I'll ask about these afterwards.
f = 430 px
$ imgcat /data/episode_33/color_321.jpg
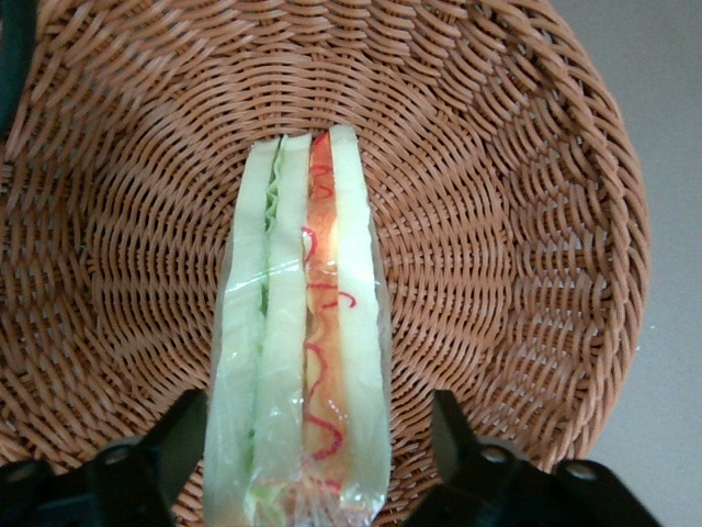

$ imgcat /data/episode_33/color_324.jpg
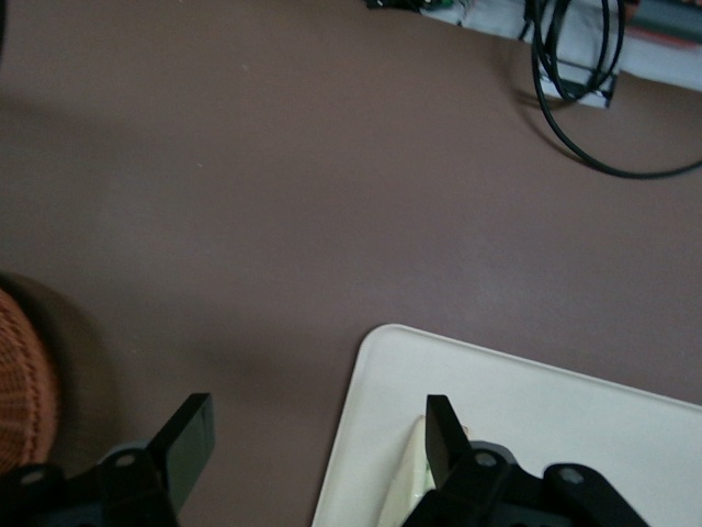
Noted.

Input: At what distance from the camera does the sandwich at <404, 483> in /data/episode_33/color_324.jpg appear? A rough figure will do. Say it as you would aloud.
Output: forty-one centimetres
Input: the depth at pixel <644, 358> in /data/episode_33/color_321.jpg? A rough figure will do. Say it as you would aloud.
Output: twenty-four centimetres
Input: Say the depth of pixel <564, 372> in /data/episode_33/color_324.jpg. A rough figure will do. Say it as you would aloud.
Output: forty-one centimetres
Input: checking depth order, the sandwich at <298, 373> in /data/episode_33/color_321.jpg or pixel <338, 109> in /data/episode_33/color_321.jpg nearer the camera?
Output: the sandwich at <298, 373> in /data/episode_33/color_321.jpg
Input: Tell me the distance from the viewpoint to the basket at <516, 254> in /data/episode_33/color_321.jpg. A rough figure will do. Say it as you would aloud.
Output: twenty-one centimetres
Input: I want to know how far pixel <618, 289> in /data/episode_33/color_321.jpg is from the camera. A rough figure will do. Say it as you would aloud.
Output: seventeen centimetres
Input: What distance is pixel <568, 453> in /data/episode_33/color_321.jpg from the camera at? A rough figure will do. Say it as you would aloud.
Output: eighteen centimetres
